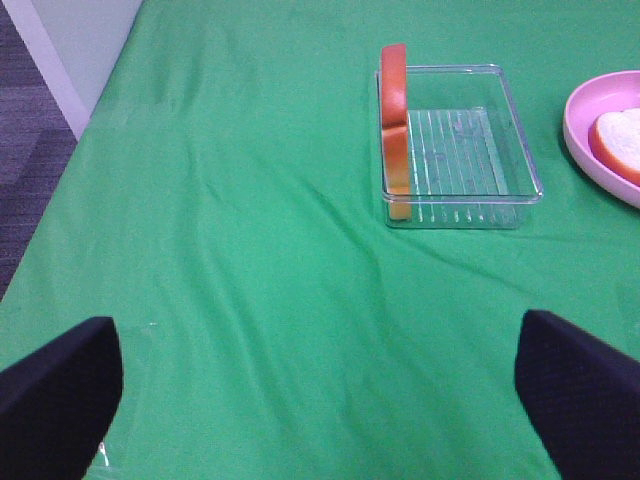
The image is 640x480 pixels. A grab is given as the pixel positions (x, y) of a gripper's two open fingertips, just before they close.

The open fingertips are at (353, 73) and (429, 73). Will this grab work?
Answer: Yes

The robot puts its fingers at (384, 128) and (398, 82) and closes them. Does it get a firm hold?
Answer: No

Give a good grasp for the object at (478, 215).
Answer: [[485, 151], [536, 147]]

